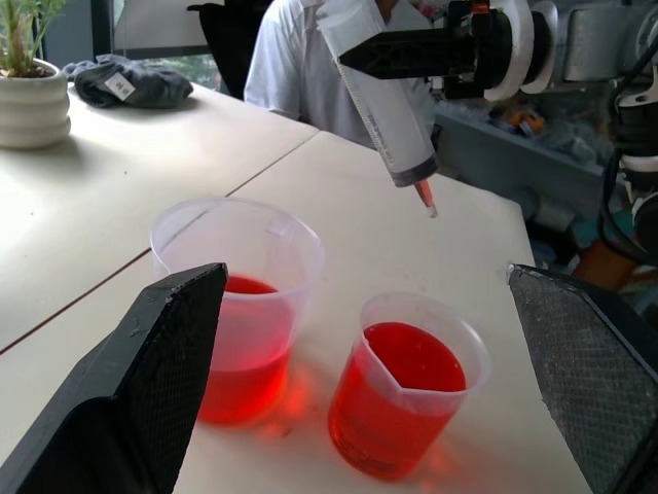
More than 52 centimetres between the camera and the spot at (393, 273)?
No.
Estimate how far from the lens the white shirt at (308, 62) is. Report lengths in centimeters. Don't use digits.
Ninety-two centimetres.
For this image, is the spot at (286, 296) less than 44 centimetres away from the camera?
Yes.
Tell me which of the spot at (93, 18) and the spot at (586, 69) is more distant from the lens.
The spot at (93, 18).
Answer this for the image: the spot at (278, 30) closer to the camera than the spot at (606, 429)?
No.
